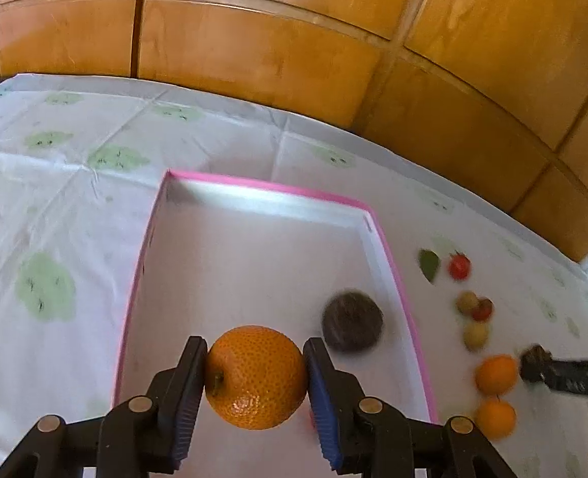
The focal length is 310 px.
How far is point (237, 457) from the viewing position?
0.141 m

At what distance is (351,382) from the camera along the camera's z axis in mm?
83

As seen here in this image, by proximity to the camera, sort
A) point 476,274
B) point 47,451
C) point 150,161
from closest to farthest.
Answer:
point 47,451
point 150,161
point 476,274

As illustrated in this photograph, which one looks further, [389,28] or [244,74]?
[244,74]

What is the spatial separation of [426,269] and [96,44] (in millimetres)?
597

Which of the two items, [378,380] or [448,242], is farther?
[448,242]

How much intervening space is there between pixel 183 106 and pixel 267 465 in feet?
1.349

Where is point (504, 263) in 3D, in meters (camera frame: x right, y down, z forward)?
(0.324, 0.030, 0.398)

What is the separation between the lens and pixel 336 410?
0.070 meters

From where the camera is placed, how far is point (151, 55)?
1.330ft

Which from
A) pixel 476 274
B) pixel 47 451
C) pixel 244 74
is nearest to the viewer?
pixel 47 451

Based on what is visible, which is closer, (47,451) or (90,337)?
(47,451)

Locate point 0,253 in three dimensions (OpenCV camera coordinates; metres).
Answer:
(-0.231, 0.006, 0.166)

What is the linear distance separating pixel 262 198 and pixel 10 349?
0.761 feet

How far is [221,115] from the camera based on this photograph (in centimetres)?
38.6

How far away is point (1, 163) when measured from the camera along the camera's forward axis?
22.2cm

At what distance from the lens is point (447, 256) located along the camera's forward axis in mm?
347

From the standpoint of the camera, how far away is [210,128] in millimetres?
353

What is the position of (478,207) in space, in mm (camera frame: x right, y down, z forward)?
(326, -60, 479)

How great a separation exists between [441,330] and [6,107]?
0.645 meters

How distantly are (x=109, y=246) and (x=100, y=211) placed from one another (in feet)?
0.136

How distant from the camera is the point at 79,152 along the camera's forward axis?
263mm

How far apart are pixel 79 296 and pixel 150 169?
5.77 inches
